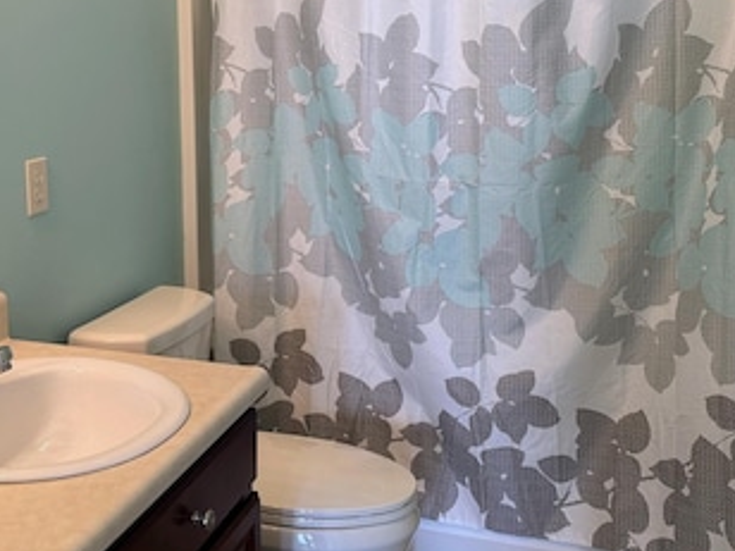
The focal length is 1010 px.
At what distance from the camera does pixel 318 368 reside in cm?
263

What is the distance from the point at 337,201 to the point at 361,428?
589 millimetres

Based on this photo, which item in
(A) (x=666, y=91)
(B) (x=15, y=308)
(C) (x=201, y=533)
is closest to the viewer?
(C) (x=201, y=533)

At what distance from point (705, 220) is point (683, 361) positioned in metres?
0.33

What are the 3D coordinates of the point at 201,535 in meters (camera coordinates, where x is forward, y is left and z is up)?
(1.56, 0.25, -0.39)

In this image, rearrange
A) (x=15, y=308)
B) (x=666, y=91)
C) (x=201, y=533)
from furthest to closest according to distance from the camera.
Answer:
(x=666, y=91)
(x=15, y=308)
(x=201, y=533)

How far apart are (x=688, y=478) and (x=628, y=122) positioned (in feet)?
2.71

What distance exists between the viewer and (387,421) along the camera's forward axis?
263 centimetres

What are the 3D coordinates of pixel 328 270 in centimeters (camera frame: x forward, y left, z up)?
(256, 10, 1)

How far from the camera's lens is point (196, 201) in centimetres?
259

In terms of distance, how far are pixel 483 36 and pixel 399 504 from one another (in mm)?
1041

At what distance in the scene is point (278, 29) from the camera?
2428 millimetres

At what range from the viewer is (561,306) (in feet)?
7.98

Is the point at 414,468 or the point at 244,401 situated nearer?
the point at 244,401

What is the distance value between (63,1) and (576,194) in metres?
1.22

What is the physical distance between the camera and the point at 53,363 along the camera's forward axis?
168 centimetres

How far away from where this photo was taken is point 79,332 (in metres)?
2.04

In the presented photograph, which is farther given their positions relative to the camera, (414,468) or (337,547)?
(414,468)

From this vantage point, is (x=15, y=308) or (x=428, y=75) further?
(x=428, y=75)

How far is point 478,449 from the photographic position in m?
2.60

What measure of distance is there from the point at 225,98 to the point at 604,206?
0.94 meters

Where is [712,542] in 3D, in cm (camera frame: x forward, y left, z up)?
(248, -77, -60)

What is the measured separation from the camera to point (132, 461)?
136 centimetres
